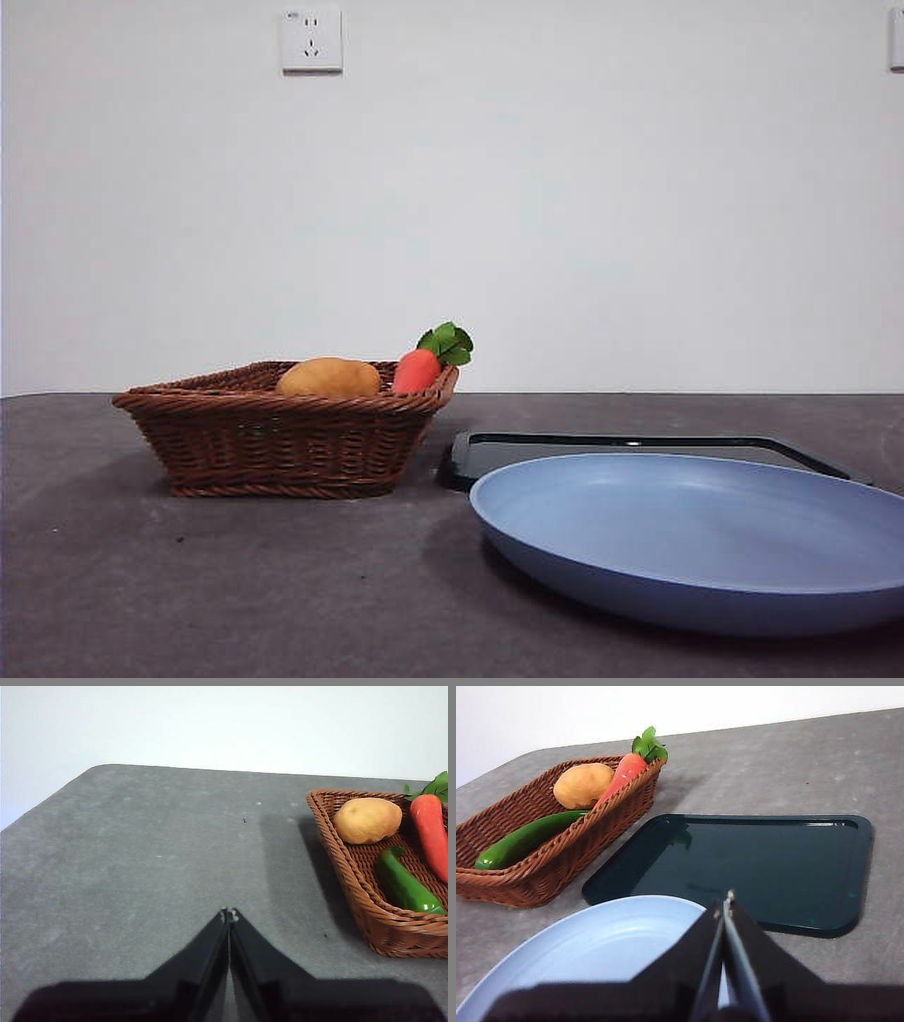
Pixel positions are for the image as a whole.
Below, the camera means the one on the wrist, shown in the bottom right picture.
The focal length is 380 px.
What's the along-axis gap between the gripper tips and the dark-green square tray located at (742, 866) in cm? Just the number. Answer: 22.4
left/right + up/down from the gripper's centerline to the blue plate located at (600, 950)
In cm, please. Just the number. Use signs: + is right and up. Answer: [-10.3, -13.0]
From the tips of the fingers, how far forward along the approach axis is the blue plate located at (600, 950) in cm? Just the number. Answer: 15.6
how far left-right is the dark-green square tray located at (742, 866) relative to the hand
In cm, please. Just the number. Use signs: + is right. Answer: +1.8
